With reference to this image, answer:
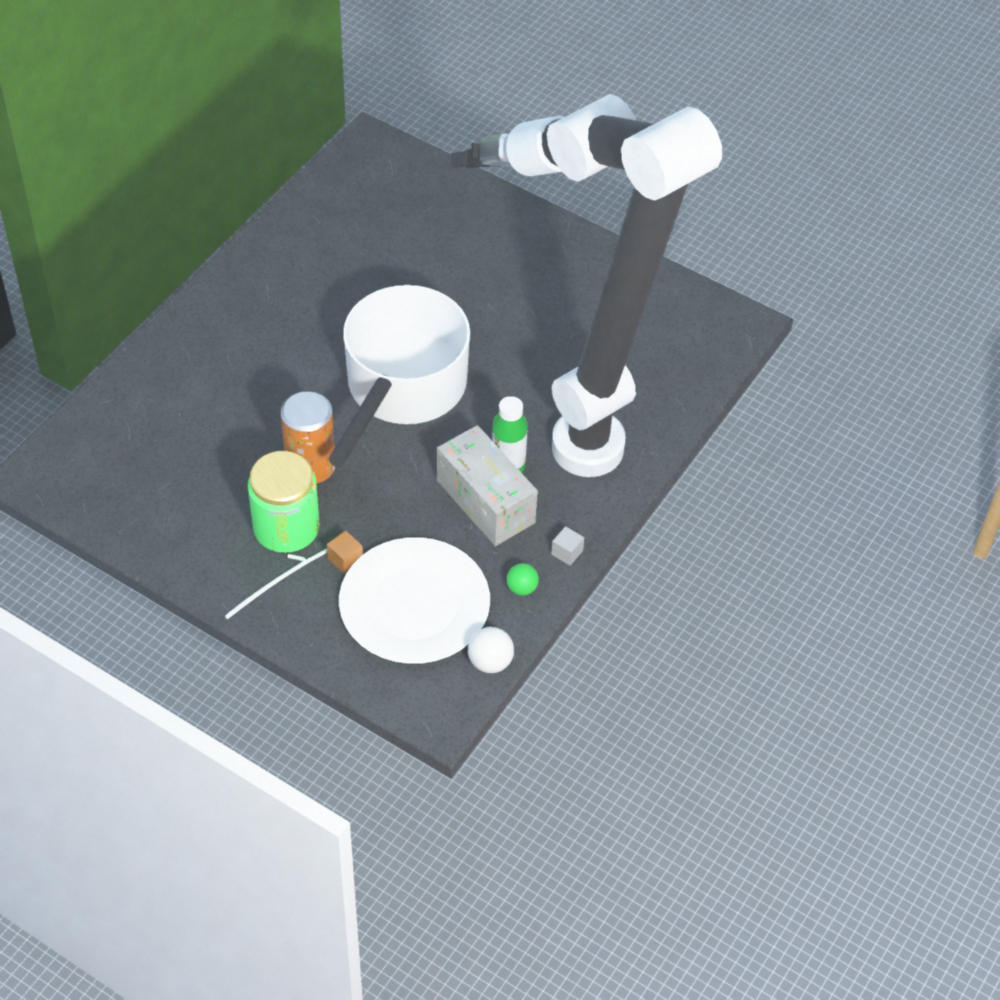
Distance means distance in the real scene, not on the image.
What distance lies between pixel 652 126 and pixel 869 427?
1.777m

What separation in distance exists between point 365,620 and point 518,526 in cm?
24.3

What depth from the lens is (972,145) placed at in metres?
4.302

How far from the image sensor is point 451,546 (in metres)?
2.595

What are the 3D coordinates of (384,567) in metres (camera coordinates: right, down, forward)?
(-0.149, 0.087, 2.580)

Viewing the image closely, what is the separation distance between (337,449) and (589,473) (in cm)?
35.2

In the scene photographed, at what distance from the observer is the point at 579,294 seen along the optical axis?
2881 millimetres

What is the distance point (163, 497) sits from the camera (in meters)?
2.647

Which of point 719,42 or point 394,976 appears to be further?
point 719,42

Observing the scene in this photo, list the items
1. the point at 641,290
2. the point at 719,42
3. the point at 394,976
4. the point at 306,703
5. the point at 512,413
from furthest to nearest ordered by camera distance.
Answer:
1. the point at 719,42
2. the point at 306,703
3. the point at 394,976
4. the point at 512,413
5. the point at 641,290

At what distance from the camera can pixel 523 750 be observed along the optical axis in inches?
133.66

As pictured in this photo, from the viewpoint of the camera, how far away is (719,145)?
2.166 metres

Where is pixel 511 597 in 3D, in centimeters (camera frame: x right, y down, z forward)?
(1.5, 12.5, 256.8)

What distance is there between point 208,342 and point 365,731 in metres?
0.878

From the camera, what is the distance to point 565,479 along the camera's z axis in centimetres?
268.3

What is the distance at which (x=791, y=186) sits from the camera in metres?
4.213
